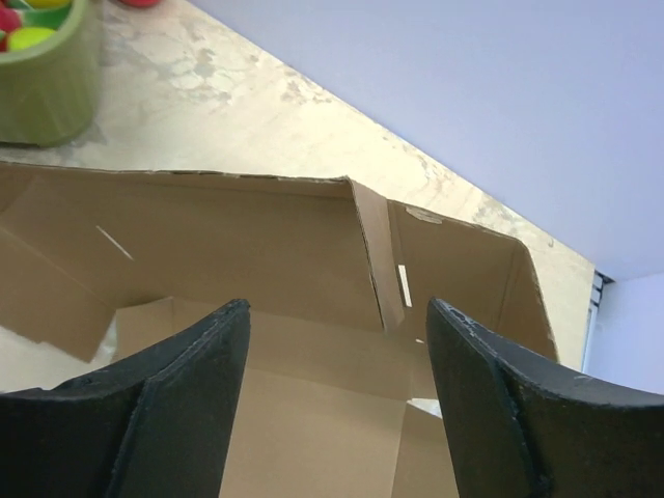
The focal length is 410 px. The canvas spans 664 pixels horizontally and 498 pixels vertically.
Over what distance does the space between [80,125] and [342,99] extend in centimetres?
34.7

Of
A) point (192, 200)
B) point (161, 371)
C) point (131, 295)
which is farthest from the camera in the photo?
point (131, 295)

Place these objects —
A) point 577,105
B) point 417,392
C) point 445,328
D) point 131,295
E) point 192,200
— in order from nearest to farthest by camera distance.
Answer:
1. point 445,328
2. point 192,200
3. point 417,392
4. point 131,295
5. point 577,105

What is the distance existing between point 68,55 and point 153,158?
0.152 metres

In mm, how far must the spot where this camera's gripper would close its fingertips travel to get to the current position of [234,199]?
110

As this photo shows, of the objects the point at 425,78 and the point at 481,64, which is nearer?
the point at 481,64

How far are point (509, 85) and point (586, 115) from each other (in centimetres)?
9.7

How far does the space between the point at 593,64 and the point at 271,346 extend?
17.52 inches

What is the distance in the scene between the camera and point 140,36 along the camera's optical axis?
52.6 cm

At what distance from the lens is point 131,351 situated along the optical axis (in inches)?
16.65

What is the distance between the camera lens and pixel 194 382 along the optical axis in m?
0.094

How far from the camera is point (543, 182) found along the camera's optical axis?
1.947 ft

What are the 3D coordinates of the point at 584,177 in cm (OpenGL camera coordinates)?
(33.7, 10.7, -55.8)

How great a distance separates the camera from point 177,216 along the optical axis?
0.267 m

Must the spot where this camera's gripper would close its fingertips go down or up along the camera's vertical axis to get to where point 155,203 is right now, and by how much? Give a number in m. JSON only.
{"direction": "up", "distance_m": 0.051}

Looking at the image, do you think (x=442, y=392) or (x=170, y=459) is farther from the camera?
(x=442, y=392)

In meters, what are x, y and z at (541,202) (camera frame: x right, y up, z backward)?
(0.313, 0.082, -0.633)

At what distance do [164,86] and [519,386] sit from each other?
569mm

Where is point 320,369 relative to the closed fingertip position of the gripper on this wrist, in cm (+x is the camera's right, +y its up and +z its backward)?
(-1.8, -9.1, -23.9)

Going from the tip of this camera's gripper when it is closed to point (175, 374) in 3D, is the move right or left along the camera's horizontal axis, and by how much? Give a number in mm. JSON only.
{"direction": "left", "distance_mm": 32}

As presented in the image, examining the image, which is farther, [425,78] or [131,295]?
[425,78]

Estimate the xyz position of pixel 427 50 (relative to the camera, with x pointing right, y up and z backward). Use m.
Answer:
(0.107, 0.249, -0.493)

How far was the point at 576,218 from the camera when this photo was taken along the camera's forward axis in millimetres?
629

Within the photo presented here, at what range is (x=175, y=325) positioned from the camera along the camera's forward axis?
42.0 cm

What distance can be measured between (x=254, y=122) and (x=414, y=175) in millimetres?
246

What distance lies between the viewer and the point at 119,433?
0.063m

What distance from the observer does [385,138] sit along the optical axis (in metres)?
0.620
